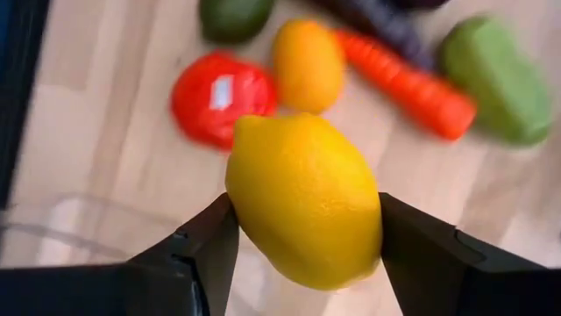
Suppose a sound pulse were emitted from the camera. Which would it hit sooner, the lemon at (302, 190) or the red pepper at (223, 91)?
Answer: the lemon
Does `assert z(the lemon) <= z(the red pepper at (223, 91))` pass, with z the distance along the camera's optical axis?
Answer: yes
